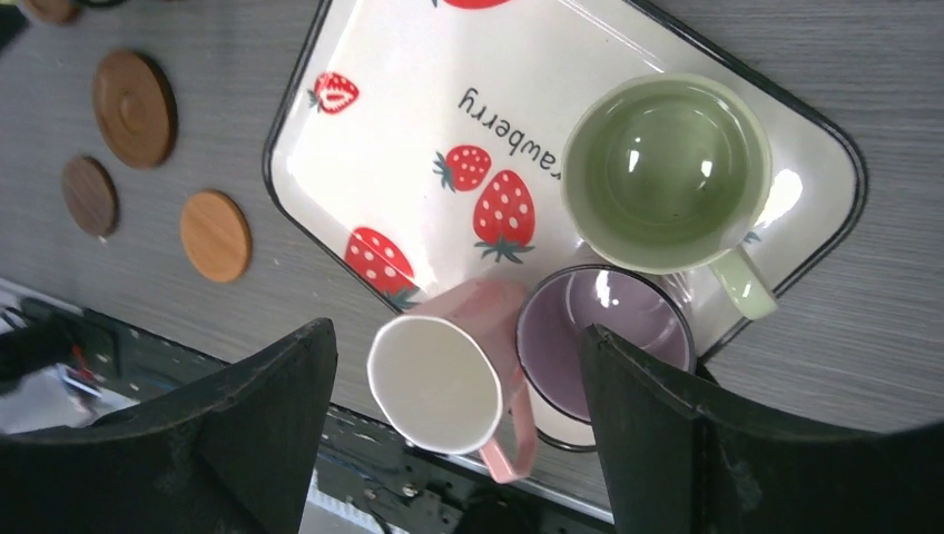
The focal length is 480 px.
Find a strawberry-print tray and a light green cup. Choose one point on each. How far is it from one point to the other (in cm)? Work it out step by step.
Strawberry-print tray: at (443, 88), depth ≈ 33.4 cm
Light green cup: at (667, 152), depth ≈ 28.3 cm
Gap in the image plane ≈ 14.6 cm
Depth gap = 33.4 − 28.3 = 5.1 cm
Distance = √(gap in the image plane² + depth gap²) = √(14.6² + 5.1²) = 15.5 cm
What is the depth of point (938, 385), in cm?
26.3
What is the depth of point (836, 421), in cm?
28.7
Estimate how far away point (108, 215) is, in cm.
52.5
